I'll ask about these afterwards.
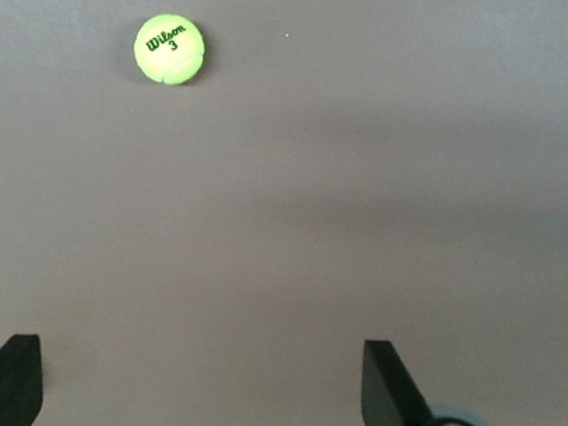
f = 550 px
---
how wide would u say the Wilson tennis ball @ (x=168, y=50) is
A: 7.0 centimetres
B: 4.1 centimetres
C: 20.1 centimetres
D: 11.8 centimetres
A
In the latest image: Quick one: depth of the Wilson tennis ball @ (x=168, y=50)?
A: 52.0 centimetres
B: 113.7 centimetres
A
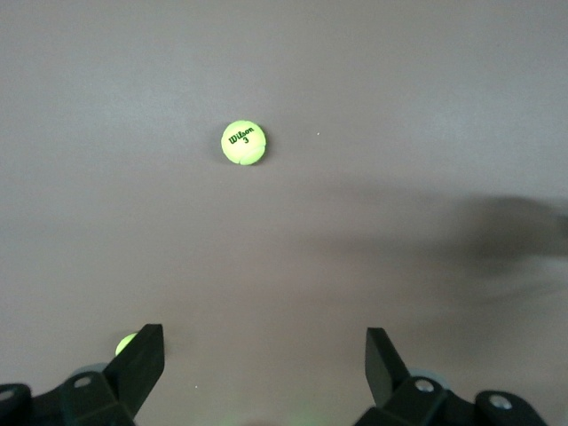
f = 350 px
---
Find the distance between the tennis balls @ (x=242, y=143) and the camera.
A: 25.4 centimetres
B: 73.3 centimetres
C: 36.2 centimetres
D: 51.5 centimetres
D
